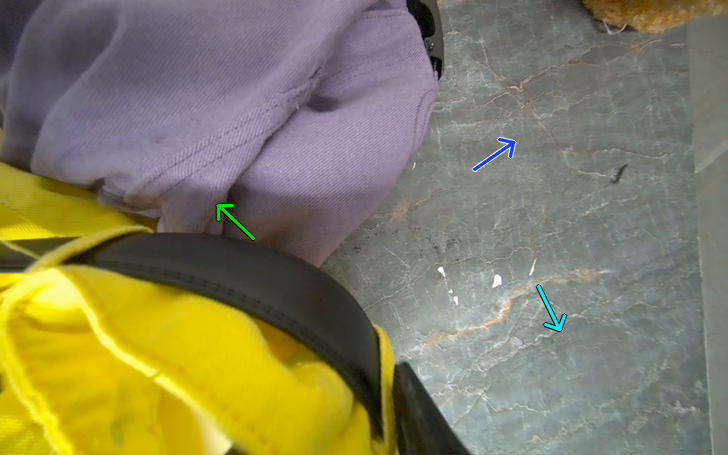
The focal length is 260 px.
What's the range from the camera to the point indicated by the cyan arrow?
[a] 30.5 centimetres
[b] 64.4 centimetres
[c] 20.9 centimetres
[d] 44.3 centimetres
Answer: c
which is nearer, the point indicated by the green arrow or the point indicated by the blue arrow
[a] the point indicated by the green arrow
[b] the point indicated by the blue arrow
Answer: a
